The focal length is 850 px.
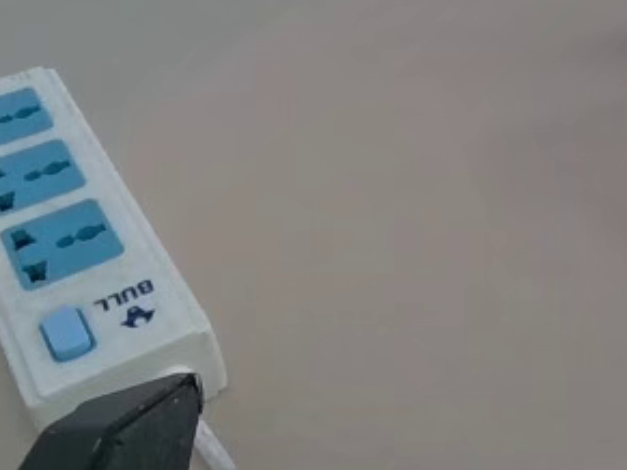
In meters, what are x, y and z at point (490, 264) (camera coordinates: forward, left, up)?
(0.311, -0.065, -0.011)

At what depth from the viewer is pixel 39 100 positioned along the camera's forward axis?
1.119 feet

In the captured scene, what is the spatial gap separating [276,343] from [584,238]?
12.3 cm

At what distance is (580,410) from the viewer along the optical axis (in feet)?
0.87

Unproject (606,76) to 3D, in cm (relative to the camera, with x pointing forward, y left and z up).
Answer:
(39.3, -13.5, 7.3)

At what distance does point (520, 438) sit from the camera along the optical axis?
0.856 ft

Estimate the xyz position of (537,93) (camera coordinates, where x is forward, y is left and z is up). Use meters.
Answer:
(0.385, -0.101, 0.063)

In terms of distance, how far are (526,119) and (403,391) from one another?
0.500 ft

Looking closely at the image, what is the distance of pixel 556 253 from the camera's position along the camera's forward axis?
1.025 feet

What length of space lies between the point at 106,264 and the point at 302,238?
8.9 cm

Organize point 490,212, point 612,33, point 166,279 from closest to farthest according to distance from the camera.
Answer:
1. point 166,279
2. point 490,212
3. point 612,33

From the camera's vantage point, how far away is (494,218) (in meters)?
0.33

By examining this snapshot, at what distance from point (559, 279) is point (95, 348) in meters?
0.16

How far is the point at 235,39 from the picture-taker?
438 millimetres

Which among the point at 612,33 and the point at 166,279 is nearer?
the point at 166,279

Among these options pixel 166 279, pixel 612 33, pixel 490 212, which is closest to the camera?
pixel 166 279

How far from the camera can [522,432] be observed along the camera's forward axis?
26.3cm

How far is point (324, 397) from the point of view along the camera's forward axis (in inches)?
11.03

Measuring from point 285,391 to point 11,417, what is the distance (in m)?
0.09

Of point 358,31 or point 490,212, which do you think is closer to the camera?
point 490,212

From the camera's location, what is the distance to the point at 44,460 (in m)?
0.07

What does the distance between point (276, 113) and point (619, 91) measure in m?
0.15
